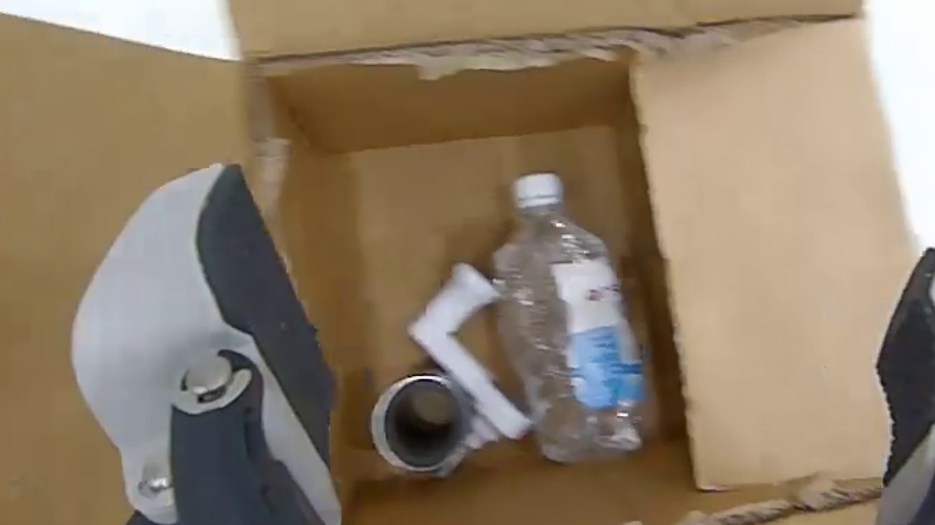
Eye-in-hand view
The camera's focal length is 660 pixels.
The maximum extent of the bottle is roughly 0.172 m.
Edge to edge, the bottle spans 0.076 m.
